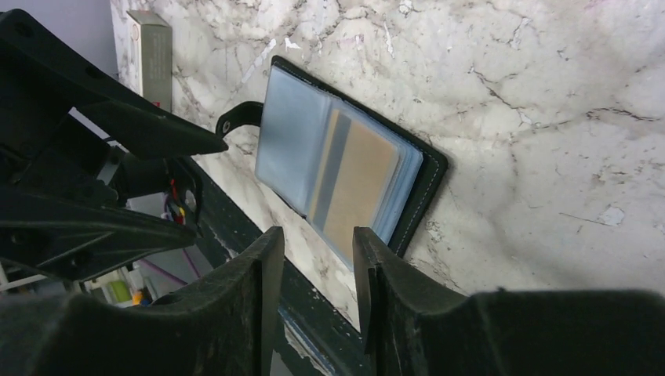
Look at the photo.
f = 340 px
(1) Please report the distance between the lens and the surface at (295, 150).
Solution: 24.6 cm.
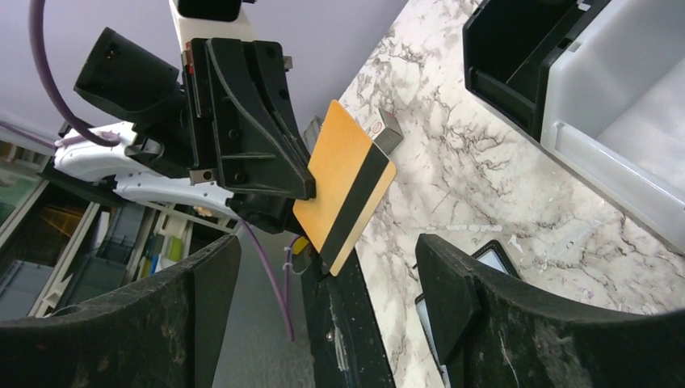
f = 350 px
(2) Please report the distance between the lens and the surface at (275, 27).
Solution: 63.2 cm.
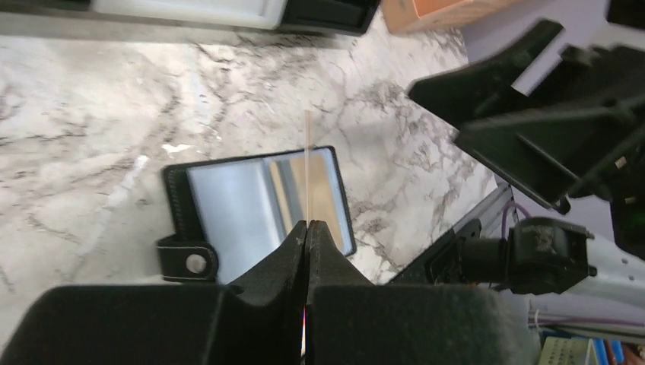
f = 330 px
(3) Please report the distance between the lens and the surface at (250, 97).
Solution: 25.7 cm.
